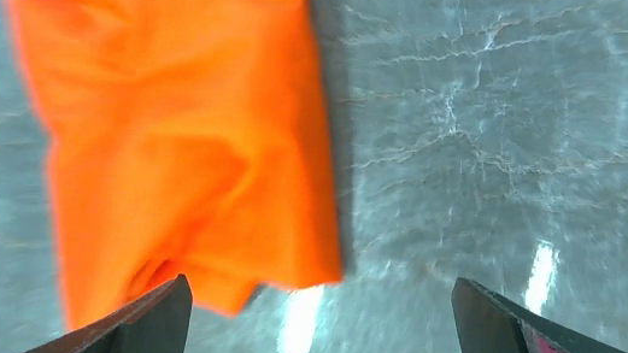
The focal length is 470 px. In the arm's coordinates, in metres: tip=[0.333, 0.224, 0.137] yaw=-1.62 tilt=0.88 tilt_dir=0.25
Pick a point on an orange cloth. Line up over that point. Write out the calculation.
Orange cloth: at (166, 48)
Where the gripper would land: (393, 253)
Offset right in the picture ≈ -0.117 m
Offset up in the picture ≈ 0.111 m
Picture right, in the arm's axes = (cos(yaw), sin(yaw)) = (cos(-1.62), sin(-1.62)) = (-0.049, -0.999)
Picture up, in the arm's axes = (-sin(yaw), cos(yaw)) = (0.999, -0.049)
Move = offset right × picture right + offset up × picture up = -0.117 × (-0.049, -0.999) + 0.111 × (0.999, -0.049) = (0.117, 0.111) m
New position = tip + move = (0.333, 0.224) + (0.117, 0.111) = (0.450, 0.335) m
Distance to move = √(0.117² + 0.111²) = 0.161 m
Already lined up (within 0.02 m)? 0.161 ≥ 0.02, so no
